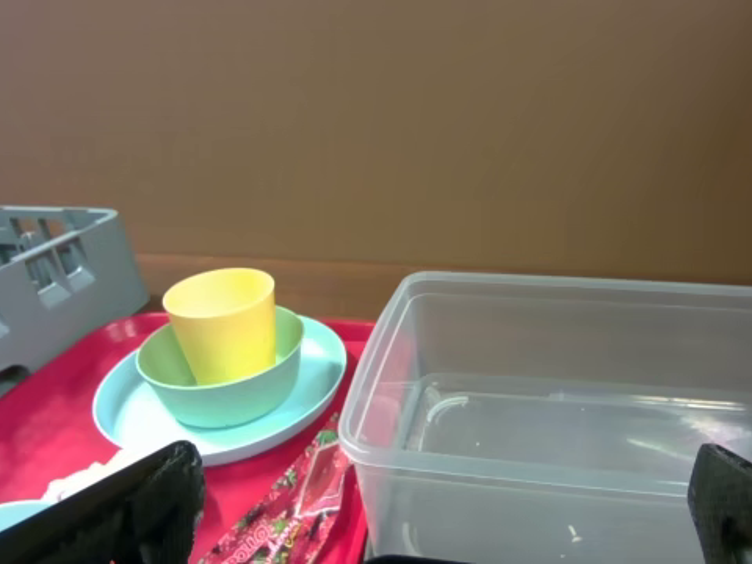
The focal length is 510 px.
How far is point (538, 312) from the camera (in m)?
0.362
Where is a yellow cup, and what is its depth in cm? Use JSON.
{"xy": [220, 303], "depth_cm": 37.1}
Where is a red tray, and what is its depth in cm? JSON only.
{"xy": [32, 439], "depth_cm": 35.0}
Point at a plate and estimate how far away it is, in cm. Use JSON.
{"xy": [135, 423], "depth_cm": 36.0}
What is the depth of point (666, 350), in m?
0.367
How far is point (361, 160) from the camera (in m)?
0.581
